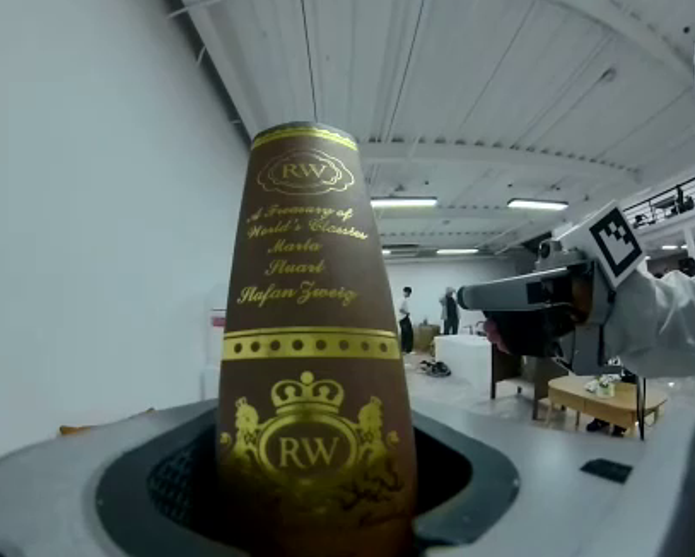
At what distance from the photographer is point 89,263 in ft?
1.78

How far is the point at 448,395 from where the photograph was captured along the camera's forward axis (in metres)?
3.00

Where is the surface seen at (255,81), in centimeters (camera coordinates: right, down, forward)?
(-60.1, -138.9, 145.4)

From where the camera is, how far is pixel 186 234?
113.3cm

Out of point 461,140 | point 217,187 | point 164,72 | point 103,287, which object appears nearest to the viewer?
point 103,287

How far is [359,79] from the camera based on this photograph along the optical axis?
157.9 centimetres

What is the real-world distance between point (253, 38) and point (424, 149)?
183.6 cm

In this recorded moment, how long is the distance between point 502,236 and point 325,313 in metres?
5.82

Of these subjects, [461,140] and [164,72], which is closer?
[164,72]

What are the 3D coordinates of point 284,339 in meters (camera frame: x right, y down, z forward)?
(-0.017, 0.017, 0.069)

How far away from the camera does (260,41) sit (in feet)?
3.77

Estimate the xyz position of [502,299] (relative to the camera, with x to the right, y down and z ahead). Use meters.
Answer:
(0.139, 0.019, 0.219)

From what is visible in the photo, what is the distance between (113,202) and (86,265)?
9.73 inches

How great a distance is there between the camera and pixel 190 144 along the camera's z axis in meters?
1.12

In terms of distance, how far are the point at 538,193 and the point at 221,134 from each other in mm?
4507

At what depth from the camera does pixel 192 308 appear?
118.0 cm

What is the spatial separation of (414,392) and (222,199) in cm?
313.6

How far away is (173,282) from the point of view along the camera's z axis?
1013 mm

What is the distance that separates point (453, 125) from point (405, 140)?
1.567 ft

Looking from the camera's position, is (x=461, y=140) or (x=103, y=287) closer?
(x=103, y=287)

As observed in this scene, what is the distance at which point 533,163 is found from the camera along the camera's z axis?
8.383 feet

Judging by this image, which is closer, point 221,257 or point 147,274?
point 147,274

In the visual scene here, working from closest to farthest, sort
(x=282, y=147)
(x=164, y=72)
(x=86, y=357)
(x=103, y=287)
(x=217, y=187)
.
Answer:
(x=282, y=147), (x=86, y=357), (x=103, y=287), (x=164, y=72), (x=217, y=187)
